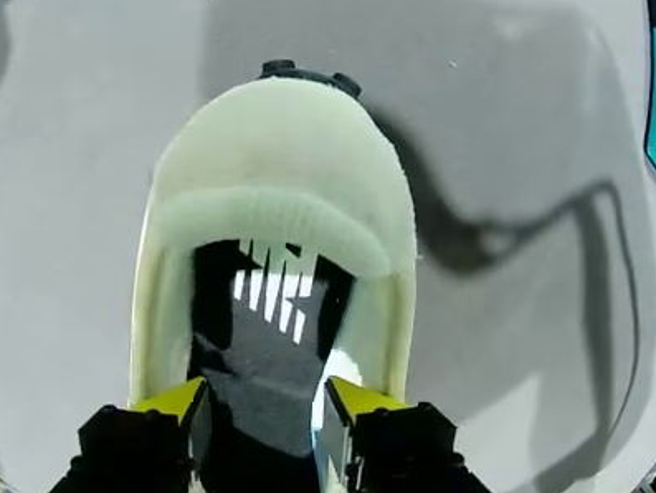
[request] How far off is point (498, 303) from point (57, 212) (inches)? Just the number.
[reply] 10.3
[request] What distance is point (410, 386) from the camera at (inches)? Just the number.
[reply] 7.8
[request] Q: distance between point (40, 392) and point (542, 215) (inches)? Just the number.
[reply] 14.4
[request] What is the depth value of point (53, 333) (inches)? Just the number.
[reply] 6.7
